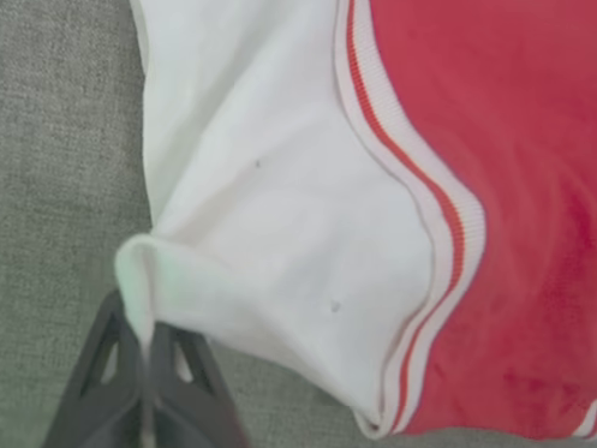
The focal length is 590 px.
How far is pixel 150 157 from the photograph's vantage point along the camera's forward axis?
13.5cm

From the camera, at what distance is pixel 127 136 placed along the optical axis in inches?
5.40

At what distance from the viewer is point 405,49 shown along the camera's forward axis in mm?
171

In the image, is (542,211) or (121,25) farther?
(542,211)

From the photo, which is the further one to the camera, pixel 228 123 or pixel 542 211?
pixel 542 211

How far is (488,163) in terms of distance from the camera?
0.584 ft

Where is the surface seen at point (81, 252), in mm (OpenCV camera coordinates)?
(-50, 7, 131)

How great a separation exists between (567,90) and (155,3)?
133 mm

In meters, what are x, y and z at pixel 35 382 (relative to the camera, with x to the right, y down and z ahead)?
(-0.059, 0.036, 0.126)

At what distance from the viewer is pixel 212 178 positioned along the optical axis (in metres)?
0.132

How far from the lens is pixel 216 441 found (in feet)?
0.221

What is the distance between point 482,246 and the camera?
0.543ft

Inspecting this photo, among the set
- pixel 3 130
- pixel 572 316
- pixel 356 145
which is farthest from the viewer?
pixel 572 316

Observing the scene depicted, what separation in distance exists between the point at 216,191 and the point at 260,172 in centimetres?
1.2

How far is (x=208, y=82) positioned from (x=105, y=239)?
45 mm

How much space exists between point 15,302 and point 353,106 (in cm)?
9.5

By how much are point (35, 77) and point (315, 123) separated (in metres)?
0.068

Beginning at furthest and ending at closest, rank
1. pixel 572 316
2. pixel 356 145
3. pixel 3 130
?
1. pixel 572 316
2. pixel 356 145
3. pixel 3 130

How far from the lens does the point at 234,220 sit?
130 millimetres

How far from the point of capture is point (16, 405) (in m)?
0.124

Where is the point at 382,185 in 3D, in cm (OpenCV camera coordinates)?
(2.0, -1.0, 15.1)

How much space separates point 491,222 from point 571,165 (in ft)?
0.144
